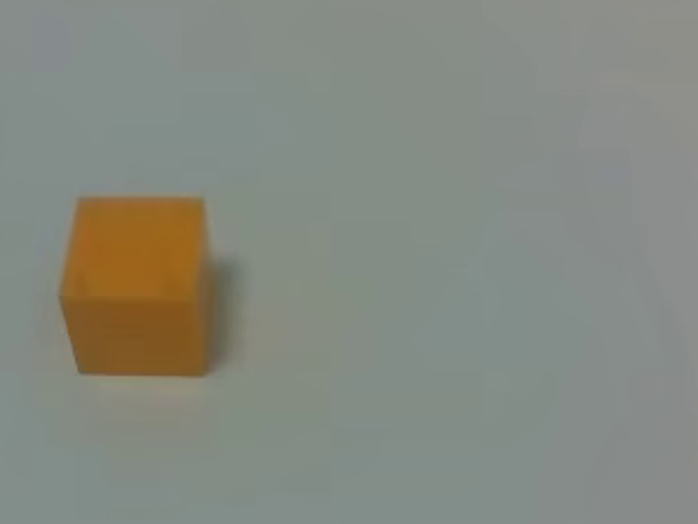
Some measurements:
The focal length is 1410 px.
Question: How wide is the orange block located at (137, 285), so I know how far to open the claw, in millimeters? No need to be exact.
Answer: 44

